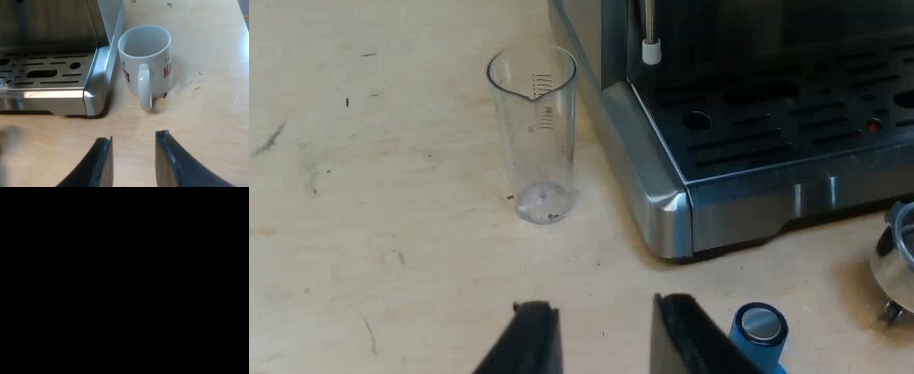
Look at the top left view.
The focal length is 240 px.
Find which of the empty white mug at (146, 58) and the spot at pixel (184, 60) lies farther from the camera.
The spot at pixel (184, 60)
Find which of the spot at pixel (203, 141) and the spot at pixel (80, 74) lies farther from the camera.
The spot at pixel (80, 74)
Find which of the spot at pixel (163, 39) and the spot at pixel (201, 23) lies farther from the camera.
The spot at pixel (201, 23)
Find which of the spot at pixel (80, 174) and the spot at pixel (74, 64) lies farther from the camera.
The spot at pixel (74, 64)
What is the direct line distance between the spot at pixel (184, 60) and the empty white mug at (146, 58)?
0.145 m
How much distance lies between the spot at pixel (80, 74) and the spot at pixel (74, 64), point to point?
0.032 m
